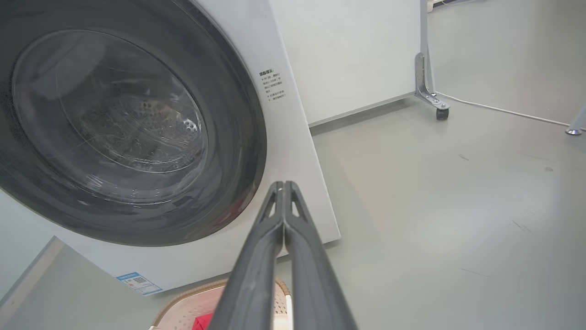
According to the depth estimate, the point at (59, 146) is 39.6 cm from the camera.
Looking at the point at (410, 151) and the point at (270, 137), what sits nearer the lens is the point at (270, 137).
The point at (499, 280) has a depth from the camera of 44.6 cm.
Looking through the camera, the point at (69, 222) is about 42.9 cm away.
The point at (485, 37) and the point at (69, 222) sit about 227.0 cm from each other.
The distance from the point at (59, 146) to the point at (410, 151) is 98.5 cm.
